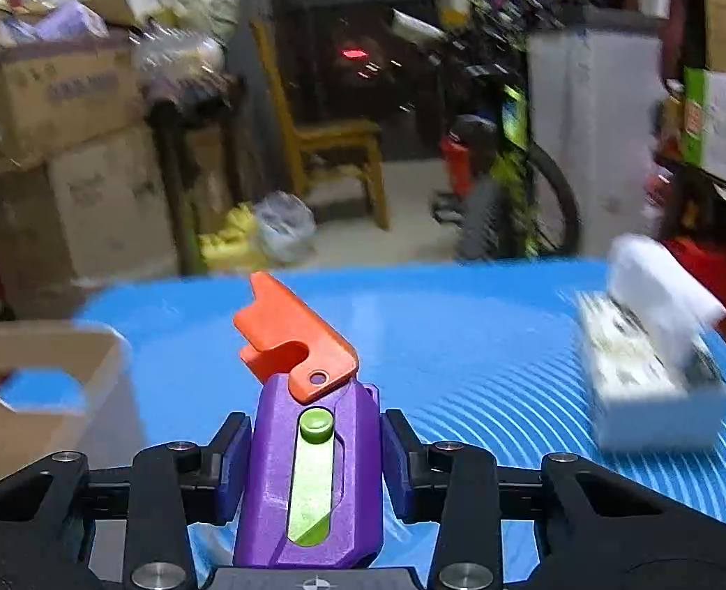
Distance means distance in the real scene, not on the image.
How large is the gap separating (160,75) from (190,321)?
0.983 m

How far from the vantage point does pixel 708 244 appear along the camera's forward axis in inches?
40.66

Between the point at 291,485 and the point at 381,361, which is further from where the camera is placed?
the point at 381,361

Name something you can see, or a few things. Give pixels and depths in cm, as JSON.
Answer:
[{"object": "blue worktop mat", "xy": [494, 360], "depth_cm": 41.5}, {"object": "tissue box", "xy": [654, 374], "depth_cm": 28.4}]

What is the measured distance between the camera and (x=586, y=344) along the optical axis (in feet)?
1.187

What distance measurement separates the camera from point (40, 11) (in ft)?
3.018

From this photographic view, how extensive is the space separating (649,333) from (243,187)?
1894 millimetres

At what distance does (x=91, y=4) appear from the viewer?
3.249 ft

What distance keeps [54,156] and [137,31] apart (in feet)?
1.618

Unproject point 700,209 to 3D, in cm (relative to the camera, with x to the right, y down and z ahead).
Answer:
(86.6, -21.9, 111.1)

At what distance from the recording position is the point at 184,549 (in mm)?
61

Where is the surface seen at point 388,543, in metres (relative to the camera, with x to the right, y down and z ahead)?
(0.016, 0.134, 0.259)

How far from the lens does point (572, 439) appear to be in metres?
0.318

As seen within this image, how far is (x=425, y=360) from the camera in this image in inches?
16.82

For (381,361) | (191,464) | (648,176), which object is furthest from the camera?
(648,176)

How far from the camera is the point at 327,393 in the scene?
0.444ft

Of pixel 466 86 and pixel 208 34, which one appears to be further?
pixel 208 34

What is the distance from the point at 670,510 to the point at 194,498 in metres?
0.083
